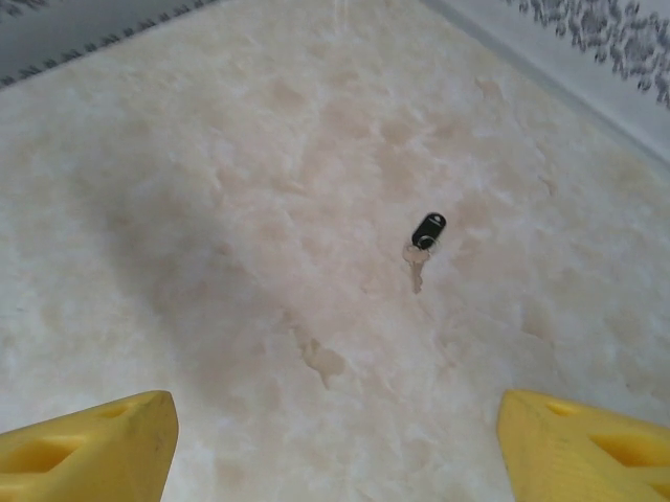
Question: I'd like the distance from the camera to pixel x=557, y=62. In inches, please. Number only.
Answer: 20.5

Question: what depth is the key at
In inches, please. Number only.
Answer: 16.0

